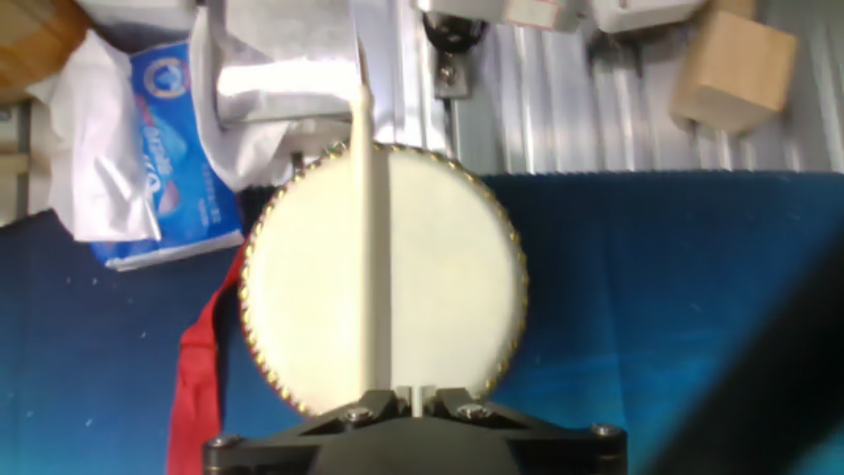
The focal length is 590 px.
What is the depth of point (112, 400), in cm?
41.8
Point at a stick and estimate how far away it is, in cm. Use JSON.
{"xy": [361, 251], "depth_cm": 32.7}
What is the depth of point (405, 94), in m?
0.469
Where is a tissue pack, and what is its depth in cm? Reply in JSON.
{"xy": [149, 145], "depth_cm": 39.6}
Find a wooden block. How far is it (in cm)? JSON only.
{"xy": [732, 69], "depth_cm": 42.6}
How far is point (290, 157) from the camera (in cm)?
45.0
